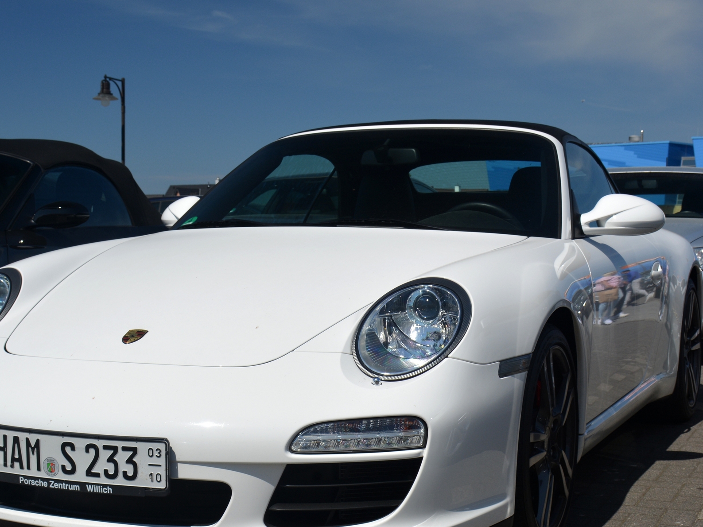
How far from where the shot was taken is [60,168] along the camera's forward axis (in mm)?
5275

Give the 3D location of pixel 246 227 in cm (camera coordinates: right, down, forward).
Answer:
(-38, -13, 376)

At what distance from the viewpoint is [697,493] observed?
3.86 meters

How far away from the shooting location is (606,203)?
3691 millimetres

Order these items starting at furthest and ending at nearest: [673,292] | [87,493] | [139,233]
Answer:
[139,233] > [673,292] > [87,493]

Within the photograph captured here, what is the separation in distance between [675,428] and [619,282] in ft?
5.20

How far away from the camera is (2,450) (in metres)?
2.59

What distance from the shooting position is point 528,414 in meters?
2.83

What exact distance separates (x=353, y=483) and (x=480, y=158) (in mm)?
1830

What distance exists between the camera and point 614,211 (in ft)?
12.0

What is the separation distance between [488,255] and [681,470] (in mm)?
1773

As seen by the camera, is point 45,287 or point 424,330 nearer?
point 424,330

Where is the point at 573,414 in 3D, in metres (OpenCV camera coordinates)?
(0.72, 0.49, 3.33)

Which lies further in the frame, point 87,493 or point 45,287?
point 45,287

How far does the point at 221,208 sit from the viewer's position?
4.05 m

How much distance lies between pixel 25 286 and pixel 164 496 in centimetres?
107

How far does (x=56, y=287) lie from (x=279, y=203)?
41.2 inches

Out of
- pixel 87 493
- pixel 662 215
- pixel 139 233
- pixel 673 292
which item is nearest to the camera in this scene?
pixel 87 493

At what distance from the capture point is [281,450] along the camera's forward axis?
7.95 feet

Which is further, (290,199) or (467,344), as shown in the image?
(290,199)

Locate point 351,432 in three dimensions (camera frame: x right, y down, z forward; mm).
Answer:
(1, 406, 2445)

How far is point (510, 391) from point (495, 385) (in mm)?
82

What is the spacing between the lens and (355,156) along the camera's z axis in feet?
13.7
